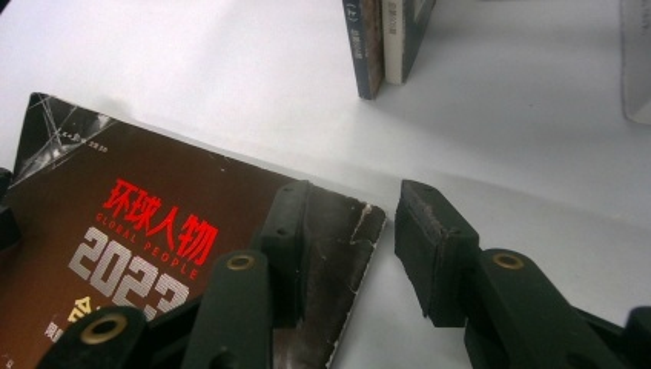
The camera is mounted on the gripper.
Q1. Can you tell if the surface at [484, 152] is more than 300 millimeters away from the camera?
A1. No.

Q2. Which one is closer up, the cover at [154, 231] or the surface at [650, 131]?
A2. The surface at [650, 131].

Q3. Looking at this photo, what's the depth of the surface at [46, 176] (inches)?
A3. About 8 inches.

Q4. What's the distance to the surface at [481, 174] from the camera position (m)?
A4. About 0.12 meters.

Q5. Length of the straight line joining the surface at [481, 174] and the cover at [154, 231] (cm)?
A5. About 14 centimeters.

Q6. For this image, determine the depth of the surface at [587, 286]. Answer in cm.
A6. About 10 centimeters.

